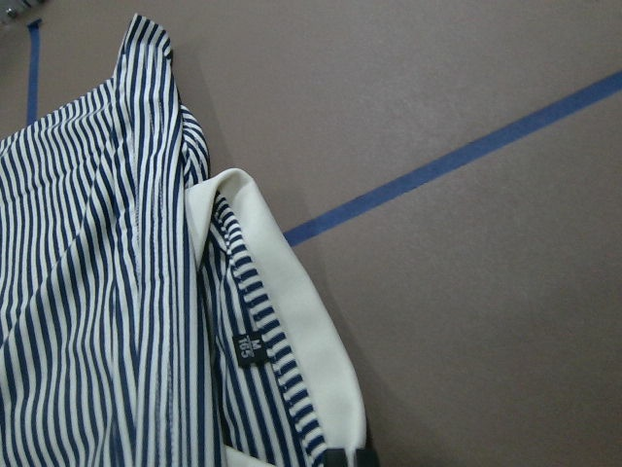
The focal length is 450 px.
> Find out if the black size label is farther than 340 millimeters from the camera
No
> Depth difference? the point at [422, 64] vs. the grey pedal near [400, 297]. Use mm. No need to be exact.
I can't find the grey pedal in this picture.
